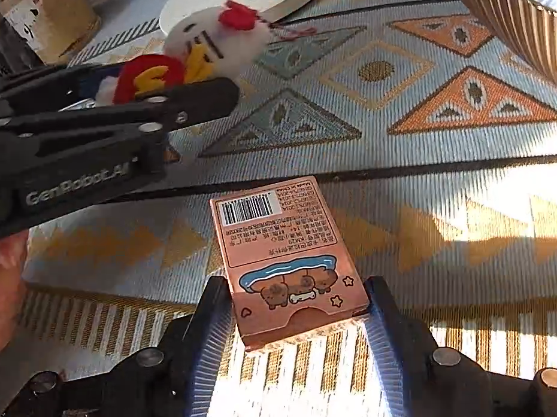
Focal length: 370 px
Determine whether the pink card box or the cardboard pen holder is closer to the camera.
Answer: pink card box
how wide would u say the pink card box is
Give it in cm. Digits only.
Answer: 3.9
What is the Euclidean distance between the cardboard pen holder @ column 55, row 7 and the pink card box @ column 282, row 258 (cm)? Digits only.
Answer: 41.7
